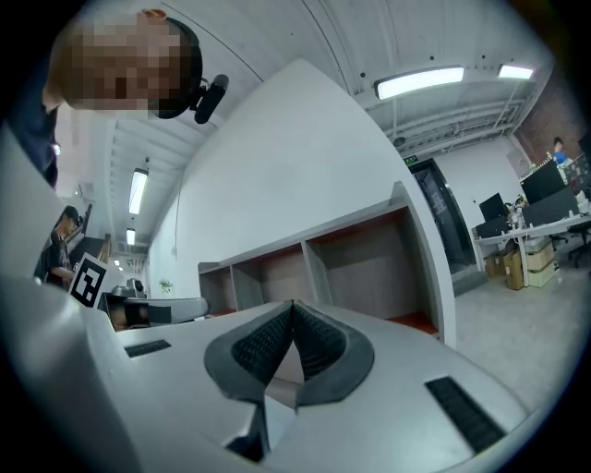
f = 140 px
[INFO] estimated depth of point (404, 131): 1.57 meters.
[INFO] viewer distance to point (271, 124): 0.70 meters.
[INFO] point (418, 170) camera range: 2.54 meters.
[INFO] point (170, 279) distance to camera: 1.33 meters.
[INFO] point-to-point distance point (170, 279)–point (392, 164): 2.23 meters.
